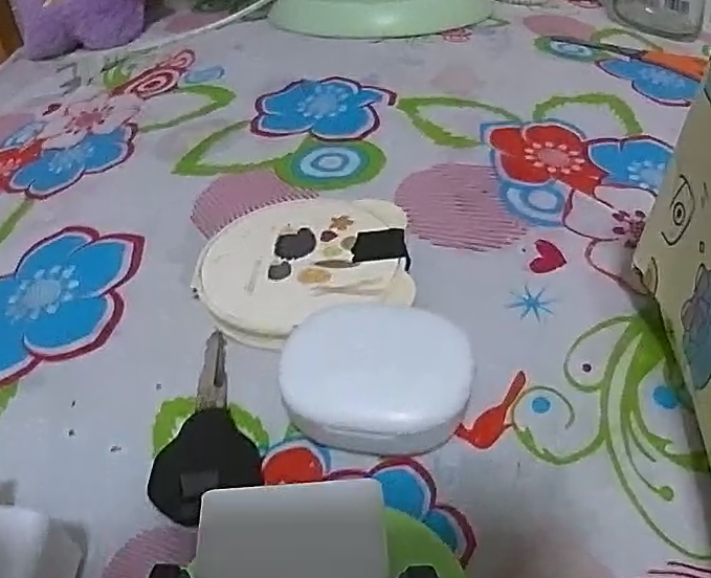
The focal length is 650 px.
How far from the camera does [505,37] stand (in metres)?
0.424

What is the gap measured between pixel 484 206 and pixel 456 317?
68mm

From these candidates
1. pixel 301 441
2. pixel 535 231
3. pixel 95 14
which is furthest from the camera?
pixel 95 14

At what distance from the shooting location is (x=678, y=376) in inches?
7.36

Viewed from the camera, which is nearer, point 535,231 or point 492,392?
point 492,392

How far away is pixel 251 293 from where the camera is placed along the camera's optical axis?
214 millimetres

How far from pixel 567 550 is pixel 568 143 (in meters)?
0.212

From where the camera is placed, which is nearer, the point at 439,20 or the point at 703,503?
the point at 703,503

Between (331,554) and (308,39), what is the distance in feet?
1.322

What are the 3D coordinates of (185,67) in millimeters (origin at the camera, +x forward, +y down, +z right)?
(422, -159, -113)

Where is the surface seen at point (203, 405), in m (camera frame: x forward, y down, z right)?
(0.187, 0.034, -0.045)

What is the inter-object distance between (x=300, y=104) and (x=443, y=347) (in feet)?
0.704

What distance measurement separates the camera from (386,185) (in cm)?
27.5

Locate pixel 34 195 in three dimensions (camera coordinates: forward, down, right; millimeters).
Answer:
(304, -55, -164)

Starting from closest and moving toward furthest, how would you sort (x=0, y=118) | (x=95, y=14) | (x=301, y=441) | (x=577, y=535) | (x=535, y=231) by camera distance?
(x=577, y=535), (x=301, y=441), (x=535, y=231), (x=0, y=118), (x=95, y=14)

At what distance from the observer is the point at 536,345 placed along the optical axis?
0.199m

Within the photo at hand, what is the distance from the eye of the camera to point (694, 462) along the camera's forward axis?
0.534 feet

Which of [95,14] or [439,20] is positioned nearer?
[439,20]

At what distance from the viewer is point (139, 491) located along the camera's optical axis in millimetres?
165

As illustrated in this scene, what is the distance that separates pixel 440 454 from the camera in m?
0.170

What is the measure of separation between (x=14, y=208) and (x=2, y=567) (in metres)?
0.226

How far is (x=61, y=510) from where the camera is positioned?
0.161m

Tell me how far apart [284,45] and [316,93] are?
4.05 inches
